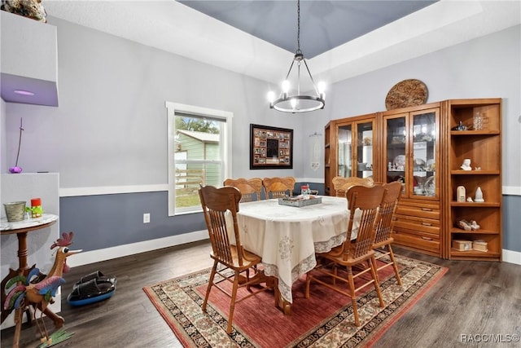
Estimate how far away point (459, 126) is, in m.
3.06
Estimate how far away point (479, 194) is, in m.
3.00
